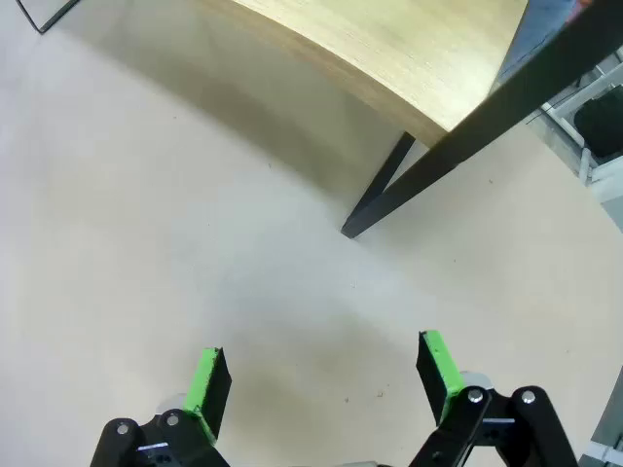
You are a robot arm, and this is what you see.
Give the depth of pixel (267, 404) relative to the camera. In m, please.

Estimated at 0.247 metres.

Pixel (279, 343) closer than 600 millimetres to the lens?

yes

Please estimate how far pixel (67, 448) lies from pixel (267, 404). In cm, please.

~21.1 centimetres

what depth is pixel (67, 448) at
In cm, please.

I'd say 24.1 centimetres.

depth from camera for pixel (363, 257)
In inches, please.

Looks like 10.4 inches.

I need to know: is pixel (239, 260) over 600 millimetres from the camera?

no

